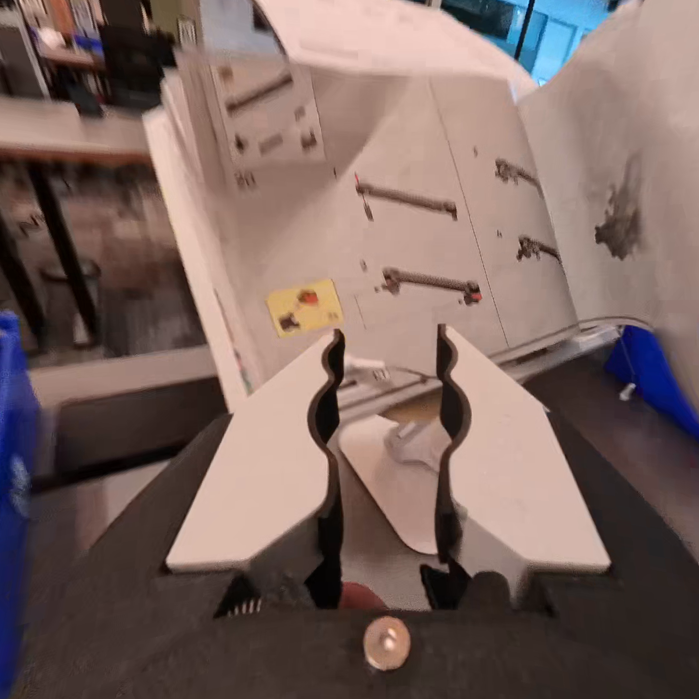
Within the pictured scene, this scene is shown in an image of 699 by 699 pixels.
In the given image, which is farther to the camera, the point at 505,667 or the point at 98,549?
the point at 98,549

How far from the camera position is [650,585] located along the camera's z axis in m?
0.052

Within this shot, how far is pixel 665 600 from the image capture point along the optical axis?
5.0 centimetres

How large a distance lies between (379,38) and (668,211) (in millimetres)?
255

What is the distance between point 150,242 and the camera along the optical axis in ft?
8.576

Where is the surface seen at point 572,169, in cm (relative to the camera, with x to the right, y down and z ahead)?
(15.8, -12.6, 26.6)

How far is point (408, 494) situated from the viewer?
37.2cm

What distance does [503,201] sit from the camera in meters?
0.269

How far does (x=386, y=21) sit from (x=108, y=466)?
1.517ft

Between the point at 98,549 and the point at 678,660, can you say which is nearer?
the point at 678,660

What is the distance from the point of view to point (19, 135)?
4.249ft

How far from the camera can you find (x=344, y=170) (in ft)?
0.780

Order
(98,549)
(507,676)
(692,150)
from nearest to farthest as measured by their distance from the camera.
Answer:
(507,676) < (98,549) < (692,150)

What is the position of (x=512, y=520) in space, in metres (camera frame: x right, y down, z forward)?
(0.029, 0.030, 0.064)

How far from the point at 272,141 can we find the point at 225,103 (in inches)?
0.98

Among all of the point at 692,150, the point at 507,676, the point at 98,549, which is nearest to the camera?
the point at 507,676

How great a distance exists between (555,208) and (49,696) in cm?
34.0

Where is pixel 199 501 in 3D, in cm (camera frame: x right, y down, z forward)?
(-2.7, 2.8, 7.4)

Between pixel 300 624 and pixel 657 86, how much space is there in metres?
0.233

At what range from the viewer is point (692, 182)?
150 mm

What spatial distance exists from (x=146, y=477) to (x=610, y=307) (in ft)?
1.355

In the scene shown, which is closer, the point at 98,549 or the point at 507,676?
the point at 507,676

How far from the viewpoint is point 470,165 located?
26.6 cm
